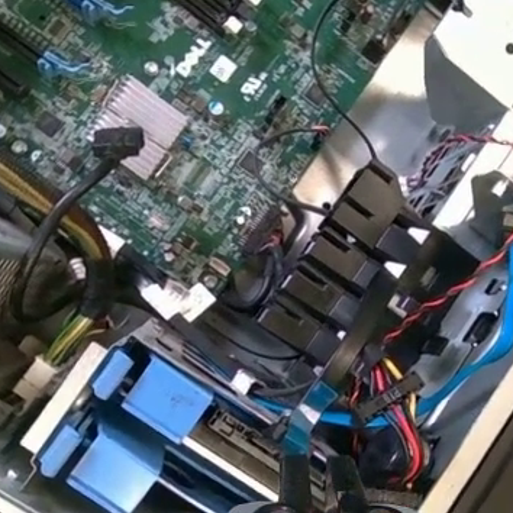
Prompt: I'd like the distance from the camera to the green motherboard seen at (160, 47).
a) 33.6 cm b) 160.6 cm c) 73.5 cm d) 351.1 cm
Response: a

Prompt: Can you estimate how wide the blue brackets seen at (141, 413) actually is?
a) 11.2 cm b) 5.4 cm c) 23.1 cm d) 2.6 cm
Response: d

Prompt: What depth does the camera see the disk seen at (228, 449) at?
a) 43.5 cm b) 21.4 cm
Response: b

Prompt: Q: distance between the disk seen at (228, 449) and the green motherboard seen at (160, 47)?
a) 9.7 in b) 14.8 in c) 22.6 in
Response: a

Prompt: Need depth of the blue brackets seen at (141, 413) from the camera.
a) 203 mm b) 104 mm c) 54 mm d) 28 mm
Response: a

